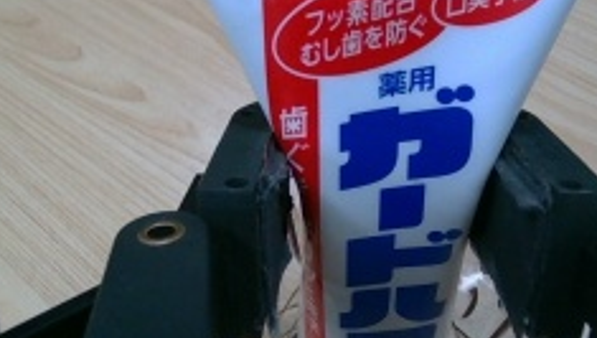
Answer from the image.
From where the picture was taken, the white toothpaste tube at (405,125) is about 7.7 centimeters away.
Looking through the camera, the spot at (87,128) is about 27.0 centimeters away.
Of the spot at (415,189) and the spot at (552,100), the one in front from the camera's view is the spot at (415,189).
The photo places the spot at (265,146) at a depth of 8.6 centimeters.
The distance between the camera and the spot at (463,92) comes out to 7.4 centimeters.
